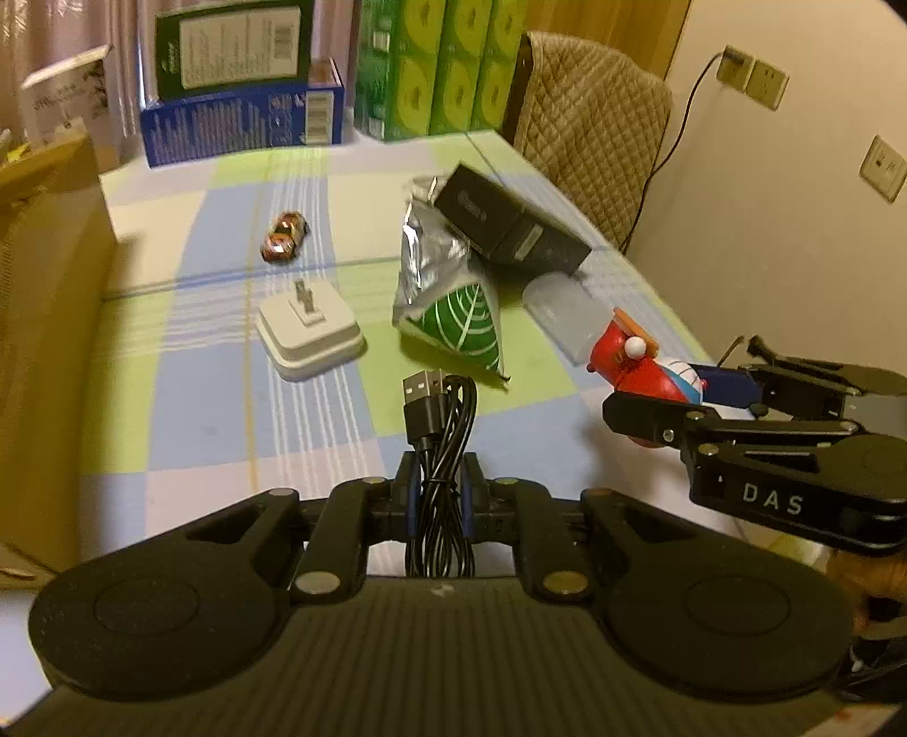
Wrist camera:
The white charger measures 62 mm across.
Seen from the camera, of the white charger and the small toy car the further one is the small toy car.
The distance between the camera and the black box comes out to 285 mm.
